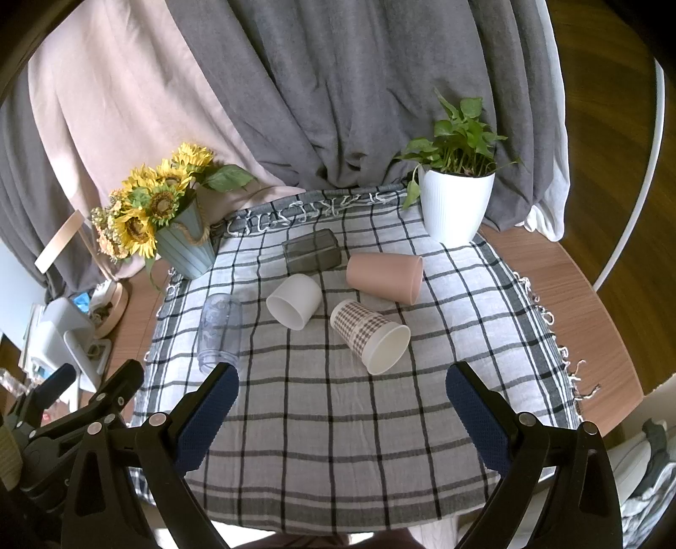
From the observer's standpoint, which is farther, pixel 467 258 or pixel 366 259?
pixel 467 258

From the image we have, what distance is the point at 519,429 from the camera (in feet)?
0.190

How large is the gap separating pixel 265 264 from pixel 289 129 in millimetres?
274

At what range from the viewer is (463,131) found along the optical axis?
12.04 inches

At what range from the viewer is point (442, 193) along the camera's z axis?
0.377 metres

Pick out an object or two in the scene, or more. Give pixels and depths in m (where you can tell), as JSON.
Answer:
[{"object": "white plant pot", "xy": [456, 207], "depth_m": 0.387}, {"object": "pink cup", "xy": [385, 273], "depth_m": 0.365}, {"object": "sunflower pot", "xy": [186, 247], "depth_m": 0.452}, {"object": "white cup", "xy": [295, 301], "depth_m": 0.352}, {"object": "checked paper cup", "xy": [370, 336], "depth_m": 0.295}, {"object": "dark see-through square cup", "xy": [312, 251]}]

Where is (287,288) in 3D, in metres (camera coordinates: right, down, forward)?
(-0.078, -0.002, 0.367)

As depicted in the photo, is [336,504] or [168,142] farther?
[168,142]

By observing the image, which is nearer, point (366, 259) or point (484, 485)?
point (484, 485)

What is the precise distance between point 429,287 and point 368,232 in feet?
0.593

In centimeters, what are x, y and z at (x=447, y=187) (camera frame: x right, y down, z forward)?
(16.6, -16.2, 36.3)

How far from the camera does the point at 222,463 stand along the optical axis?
265 millimetres

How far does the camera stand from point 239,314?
388mm

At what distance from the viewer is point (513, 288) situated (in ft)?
1.204

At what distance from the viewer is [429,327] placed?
360 millimetres

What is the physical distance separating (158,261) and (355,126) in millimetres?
632

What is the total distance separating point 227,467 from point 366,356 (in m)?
0.243

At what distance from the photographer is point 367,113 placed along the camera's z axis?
1.253ft
